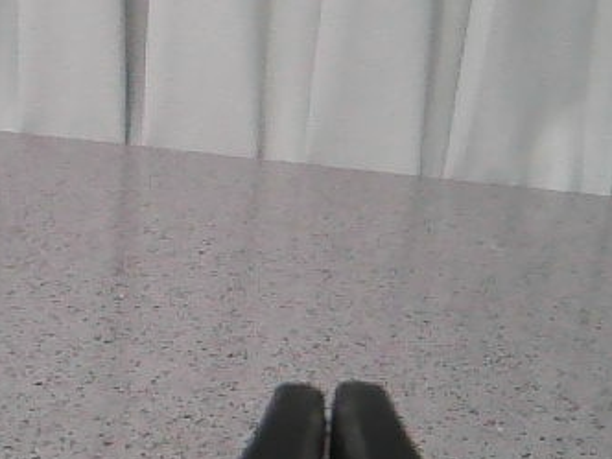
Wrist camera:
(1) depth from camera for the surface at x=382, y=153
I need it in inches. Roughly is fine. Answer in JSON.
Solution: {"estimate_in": 30}
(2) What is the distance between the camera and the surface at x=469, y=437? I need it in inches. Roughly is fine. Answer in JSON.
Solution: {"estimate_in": 15}
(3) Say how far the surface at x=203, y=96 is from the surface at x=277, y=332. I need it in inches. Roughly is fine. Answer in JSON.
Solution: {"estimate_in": 14}
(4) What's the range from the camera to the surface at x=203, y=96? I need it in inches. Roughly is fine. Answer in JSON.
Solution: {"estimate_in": 30}
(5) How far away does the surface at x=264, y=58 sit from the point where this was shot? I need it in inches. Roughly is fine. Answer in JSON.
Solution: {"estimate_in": 30}
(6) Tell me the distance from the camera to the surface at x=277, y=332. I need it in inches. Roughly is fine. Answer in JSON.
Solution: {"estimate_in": 18}
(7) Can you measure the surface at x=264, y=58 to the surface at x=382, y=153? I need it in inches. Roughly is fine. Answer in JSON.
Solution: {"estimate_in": 5}
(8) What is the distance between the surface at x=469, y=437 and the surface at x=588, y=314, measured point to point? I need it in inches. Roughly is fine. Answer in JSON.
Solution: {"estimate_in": 7}
